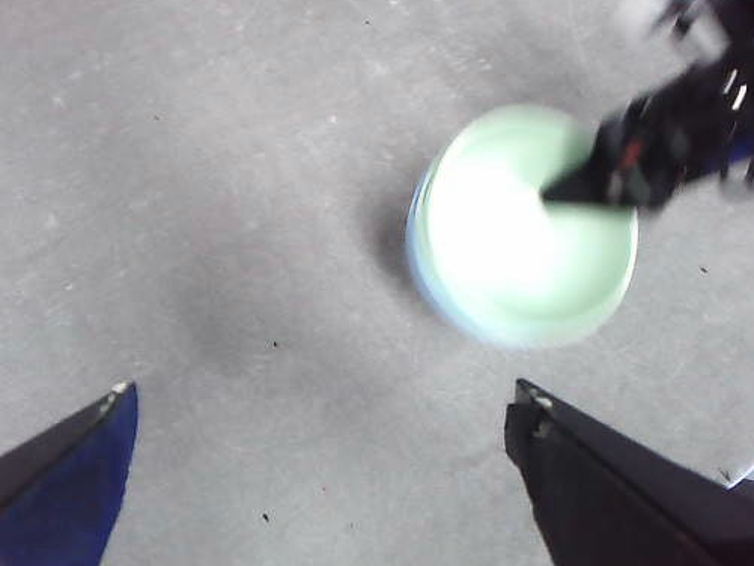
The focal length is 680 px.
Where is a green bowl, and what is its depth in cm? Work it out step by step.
Pixel: (521, 270)
Edge pixels: (442, 151), (607, 316)
Span in the image = √((607 - 442)² + (316 - 151)²) = 233 px
Real span ≈ 14.4 cm
Depth = focal length × real span / span in the image = 680 × 14.4 / 233 = 42.0 cm
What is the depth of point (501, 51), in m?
0.665
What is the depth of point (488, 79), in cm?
64.8
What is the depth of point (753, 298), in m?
0.546
